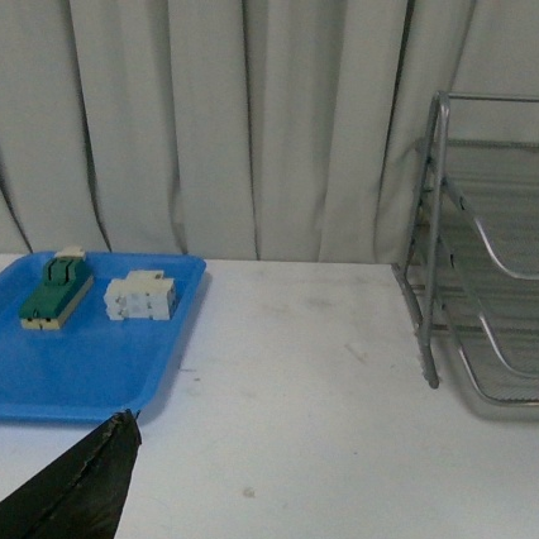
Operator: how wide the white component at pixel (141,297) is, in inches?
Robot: 3.1 inches.
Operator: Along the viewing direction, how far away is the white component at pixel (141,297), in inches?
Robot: 23.2 inches.
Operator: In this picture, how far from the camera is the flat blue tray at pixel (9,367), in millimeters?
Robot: 531 millimeters.
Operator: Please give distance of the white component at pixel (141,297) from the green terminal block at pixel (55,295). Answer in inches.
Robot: 4.2 inches.
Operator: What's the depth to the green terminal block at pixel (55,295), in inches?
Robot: 23.6 inches.
